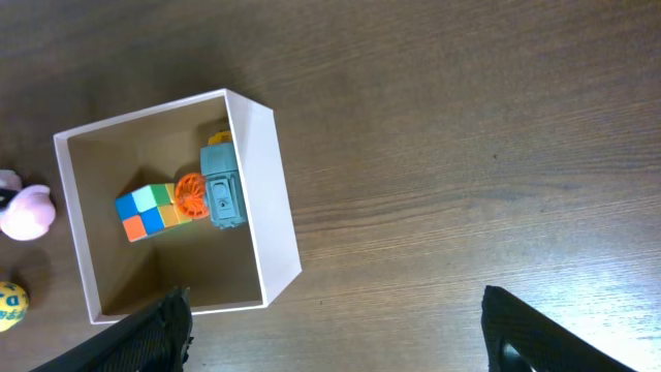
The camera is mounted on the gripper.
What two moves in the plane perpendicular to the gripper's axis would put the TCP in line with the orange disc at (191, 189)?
15.3 centimetres to the left / 8.7 centimetres down

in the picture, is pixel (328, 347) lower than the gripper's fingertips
yes

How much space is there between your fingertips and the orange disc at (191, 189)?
31.5 centimetres

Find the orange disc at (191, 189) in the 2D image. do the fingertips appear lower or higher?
lower

